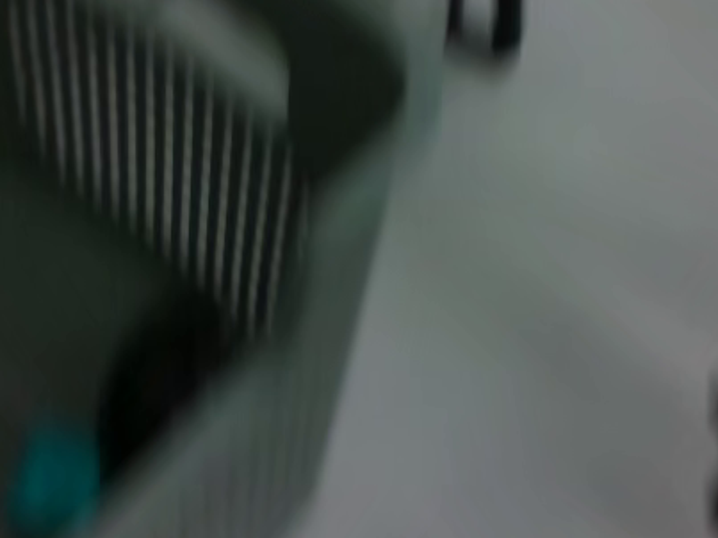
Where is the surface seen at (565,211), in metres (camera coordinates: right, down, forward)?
(0.104, -0.029, 0.550)

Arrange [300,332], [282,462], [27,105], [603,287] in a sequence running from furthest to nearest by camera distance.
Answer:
[603,287] > [27,105] > [282,462] > [300,332]

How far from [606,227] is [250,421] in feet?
1.047

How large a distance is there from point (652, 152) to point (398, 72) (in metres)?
0.318

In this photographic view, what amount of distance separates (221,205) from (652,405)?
0.699 ft

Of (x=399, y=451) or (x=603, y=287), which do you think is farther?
(x=603, y=287)

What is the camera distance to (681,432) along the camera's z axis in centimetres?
47.7

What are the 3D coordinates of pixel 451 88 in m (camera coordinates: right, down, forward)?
(0.051, -0.100, 0.597)

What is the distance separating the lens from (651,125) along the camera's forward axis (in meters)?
0.598

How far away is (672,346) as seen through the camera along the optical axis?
50.5 cm

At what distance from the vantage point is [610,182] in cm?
56.7

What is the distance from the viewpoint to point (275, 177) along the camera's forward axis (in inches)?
14.68

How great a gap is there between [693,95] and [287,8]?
362 mm

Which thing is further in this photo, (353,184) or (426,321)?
(426,321)

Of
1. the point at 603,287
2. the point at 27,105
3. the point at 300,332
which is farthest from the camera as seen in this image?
the point at 603,287

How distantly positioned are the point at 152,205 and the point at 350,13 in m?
0.154

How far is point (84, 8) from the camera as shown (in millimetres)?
391

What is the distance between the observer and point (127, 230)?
1.492 ft

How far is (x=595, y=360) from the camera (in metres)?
0.494

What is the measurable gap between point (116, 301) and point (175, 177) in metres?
0.085

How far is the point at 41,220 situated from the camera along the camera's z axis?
484 mm

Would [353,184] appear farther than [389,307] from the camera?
No

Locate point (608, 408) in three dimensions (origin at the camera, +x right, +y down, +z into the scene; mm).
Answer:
(108, 60, 479)
